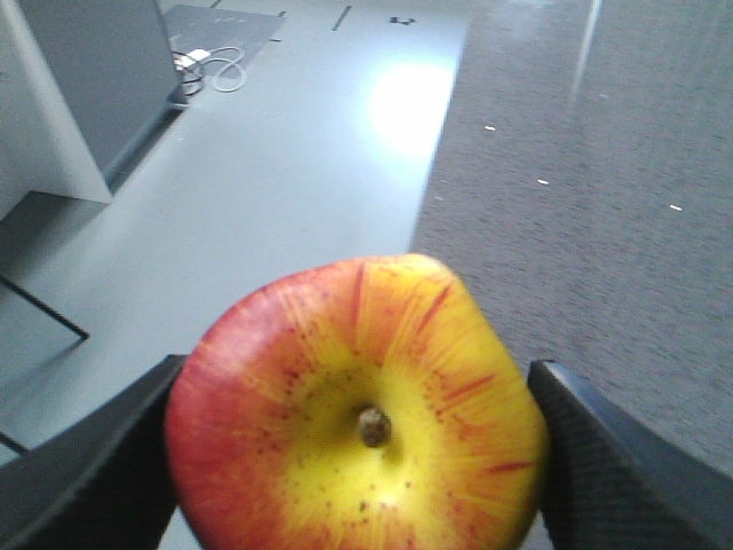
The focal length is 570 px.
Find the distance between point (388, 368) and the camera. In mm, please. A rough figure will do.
98 mm
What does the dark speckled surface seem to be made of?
Polished stone, like granite.
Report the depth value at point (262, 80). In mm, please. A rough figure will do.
2468 mm
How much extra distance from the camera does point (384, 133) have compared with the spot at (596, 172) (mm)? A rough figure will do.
1490 mm
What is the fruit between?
The gripper's two dark fingers.
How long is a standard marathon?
About 42.2 kilometres
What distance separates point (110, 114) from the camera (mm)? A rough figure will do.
1892 mm
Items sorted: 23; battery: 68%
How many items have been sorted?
23 items
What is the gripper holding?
The gripper is holding a red and yellow apple.
